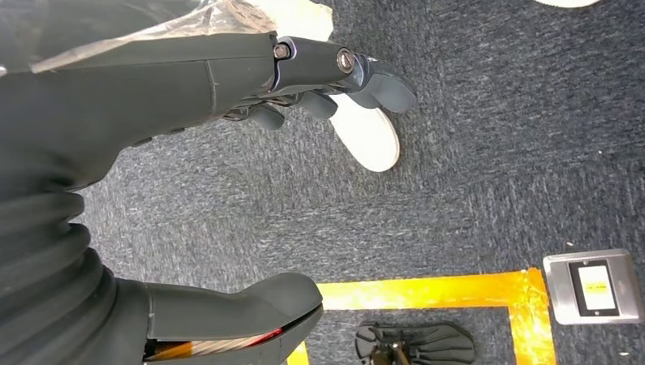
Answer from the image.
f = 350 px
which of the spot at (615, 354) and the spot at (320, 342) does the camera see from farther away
spot at (320, 342)
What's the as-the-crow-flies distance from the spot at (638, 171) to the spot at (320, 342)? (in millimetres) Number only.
663
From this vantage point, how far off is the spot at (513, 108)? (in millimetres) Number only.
601
